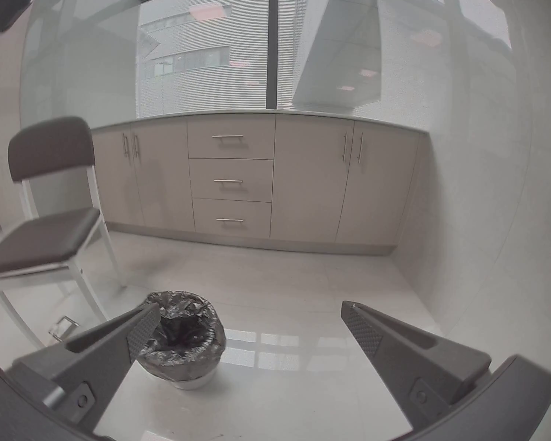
Query: Depth to the surface at x=233, y=104, please.
Result: approx. 130.7 cm
Query: Depth to the surface at x=151, y=254, please.
Result: approx. 101.7 cm
Query: Depth to the surface at x=241, y=255, please.
Result: approx. 113.0 cm
Query: Depth to the surface at x=322, y=320, please.
Result: approx. 75.1 cm
Query: Depth to the surface at x=379, y=83, please.
Result: approx. 111.2 cm
Query: Depth to the surface at x=372, y=126, please.
Result: approx. 82.5 cm
Query: Depth estimate for the surface at x=202, y=366, please.
Result: approx. 35.1 cm
